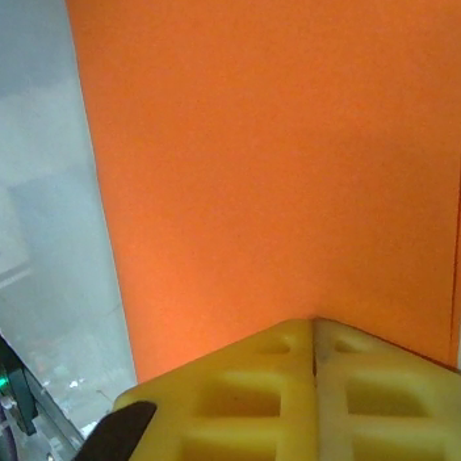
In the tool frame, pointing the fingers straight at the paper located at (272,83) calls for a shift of 0.7 cm left and 4.7 cm up.
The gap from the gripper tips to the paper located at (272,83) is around 4.8 cm.
